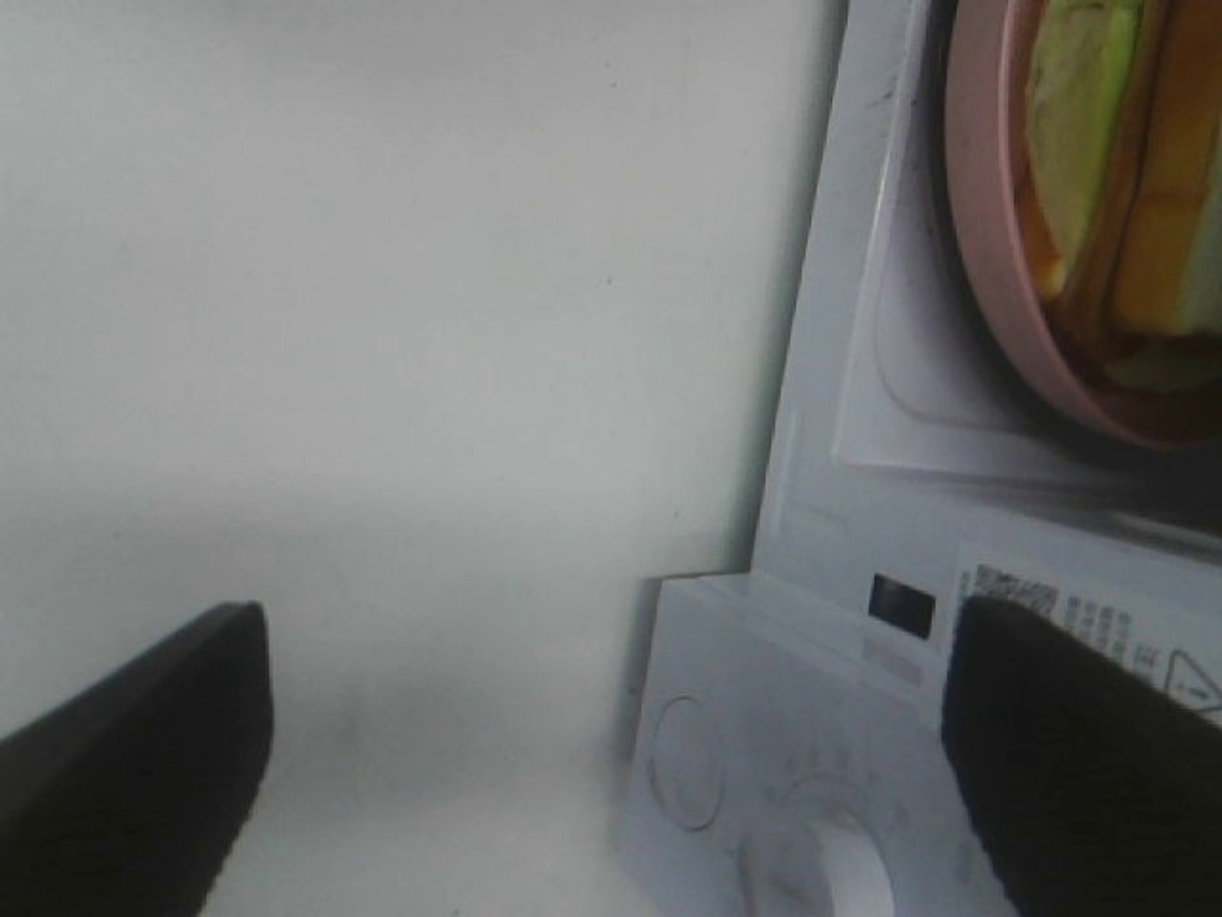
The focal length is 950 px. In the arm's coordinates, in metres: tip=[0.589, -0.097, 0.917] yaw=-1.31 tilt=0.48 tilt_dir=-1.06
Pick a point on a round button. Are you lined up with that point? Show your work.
Round button: at (690, 772)
Going straight down, the gripper lands at: (323, 399)
Gap right in the image: about 0.088 m
Gap up in the image: about -0.109 m
Image right, in the arm's axes = (cos(yaw), sin(yaw)) = (cos(-1.31), sin(-1.31)) = (0.258, -0.966)
Image up, in the arm's axes = (-sin(yaw), cos(yaw)) = (0.966, 0.258)
Move = gap right * image right + gap up * image up = 0.088 * (0.258, -0.966) + (-0.109) * (0.966, 0.258) = (-0.083, -0.113) m
Goal = tip + move = (0.589, -0.097) + (-0.083, -0.113) = (0.506, -0.210) m
Length of the move = sqrt((-0.083)^2 + (-0.113)^2) = 0.140 m
Lined up (within 0.02 m)? 0.140 >= 0.02, so no
